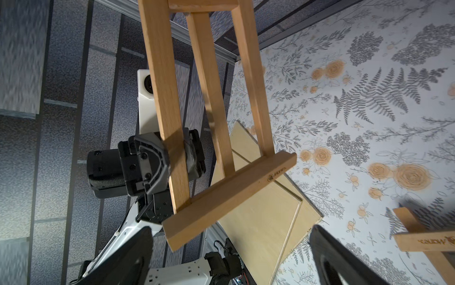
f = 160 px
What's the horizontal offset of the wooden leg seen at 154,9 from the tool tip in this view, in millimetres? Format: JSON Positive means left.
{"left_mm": 58}
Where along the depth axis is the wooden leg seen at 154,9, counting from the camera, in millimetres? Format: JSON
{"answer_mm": 119}
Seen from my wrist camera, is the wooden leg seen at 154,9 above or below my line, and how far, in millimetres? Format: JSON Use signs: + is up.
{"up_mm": 118}
